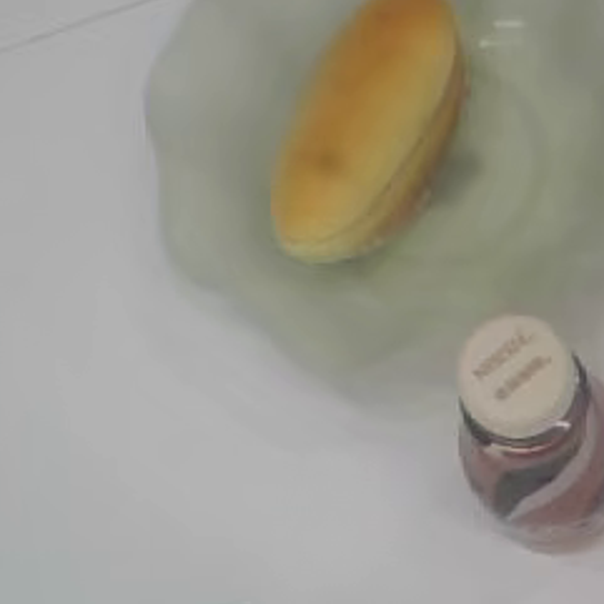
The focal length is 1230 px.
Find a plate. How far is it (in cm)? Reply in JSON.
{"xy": [550, 196], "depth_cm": 51.4}
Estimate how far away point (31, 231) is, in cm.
55.5
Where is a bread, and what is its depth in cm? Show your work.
Pixel: (377, 109)
Edge pixels: (301, 96), (439, 157)
Size in the image = √((439 − 301)² + (157 − 96)²) = 151 px
Physical size ≈ 5.8 cm
Distance from the camera = focal length × physical size ÷ size in the image = 1230 × 5.8 ÷ 151 = 47.2 cm
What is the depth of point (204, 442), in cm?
51.5
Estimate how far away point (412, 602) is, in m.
0.482
